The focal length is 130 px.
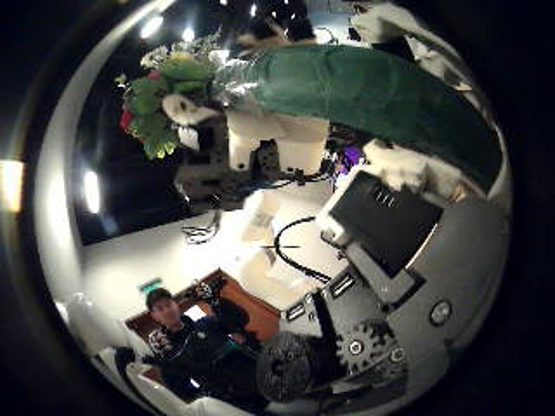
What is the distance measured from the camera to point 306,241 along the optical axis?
219.3 cm

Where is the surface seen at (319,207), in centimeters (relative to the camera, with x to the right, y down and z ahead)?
(91.7, 4.0, 253.0)

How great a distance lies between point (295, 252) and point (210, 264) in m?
1.37

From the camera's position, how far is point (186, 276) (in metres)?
1.49

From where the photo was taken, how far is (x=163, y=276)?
136.4cm

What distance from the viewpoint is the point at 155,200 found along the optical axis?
2.16 meters

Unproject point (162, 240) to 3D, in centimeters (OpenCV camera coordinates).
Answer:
(-208.8, 65.4, 194.2)

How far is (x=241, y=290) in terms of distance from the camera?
169.2cm

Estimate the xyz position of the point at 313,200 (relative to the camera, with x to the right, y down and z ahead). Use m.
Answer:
(0.805, -0.102, 2.637)

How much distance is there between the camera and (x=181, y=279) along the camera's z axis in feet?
4.65

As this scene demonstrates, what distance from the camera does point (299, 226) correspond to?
7.708 ft

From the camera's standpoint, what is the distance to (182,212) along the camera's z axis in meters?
2.76

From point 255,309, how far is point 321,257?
128.5 cm

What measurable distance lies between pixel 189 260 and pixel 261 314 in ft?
4.35

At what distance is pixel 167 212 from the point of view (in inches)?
98.48

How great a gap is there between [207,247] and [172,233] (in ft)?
2.81

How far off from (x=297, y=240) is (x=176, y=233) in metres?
2.35
